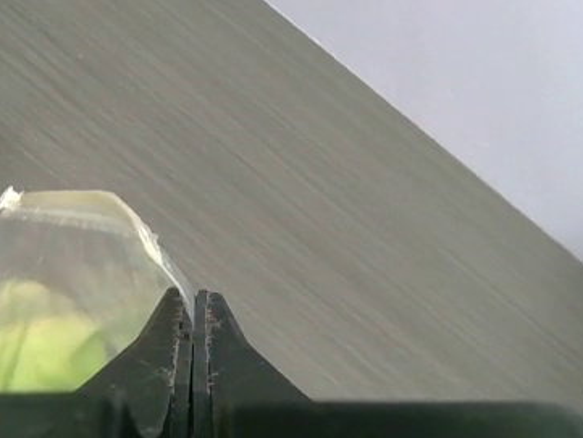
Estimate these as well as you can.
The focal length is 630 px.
Which object lies further away from the lens, the surface at column 159, row 332 or the surface at column 75, row 36?
[A] the surface at column 159, row 332 [B] the surface at column 75, row 36
B
What depth does the camera see the surface at column 186, row 212 at?
[A] 52.5 cm [B] 33.7 cm
A
The surface at column 260, row 275 is how far from the camera?
[A] 53.0 cm [B] 94.8 cm [C] 169.7 cm
A
Tell me how far it is between the surface at column 260, row 275 and the surface at column 75, row 36.
[A] 28.1 cm [B] 8.4 cm [C] 15.4 cm
A
From where this photo was taken, how far away is the surface at column 68, row 5?
[A] 23.4 cm [B] 58.6 cm [C] 14.8 cm [D] 37.1 cm
B
Give the depth of the surface at column 414, row 298 relative to the camera.
[A] 94.0 cm [B] 60.6 cm
B
